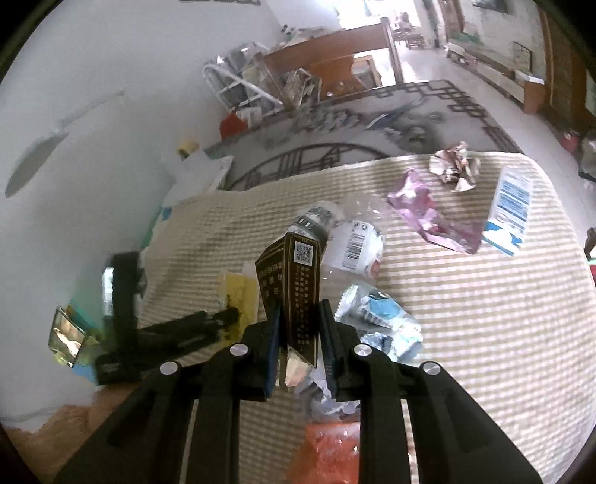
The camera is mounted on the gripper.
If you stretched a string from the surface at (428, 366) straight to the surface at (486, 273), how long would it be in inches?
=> 7.8 in
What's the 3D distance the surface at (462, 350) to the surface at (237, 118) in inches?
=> Estimated: 43.9 in.
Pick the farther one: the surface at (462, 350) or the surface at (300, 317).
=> It's the surface at (462, 350).
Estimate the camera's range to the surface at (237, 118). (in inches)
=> Roughly 35.7 in.
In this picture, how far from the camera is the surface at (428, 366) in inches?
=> 2.5 in.
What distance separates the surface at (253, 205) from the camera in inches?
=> 15.9 in from the camera.
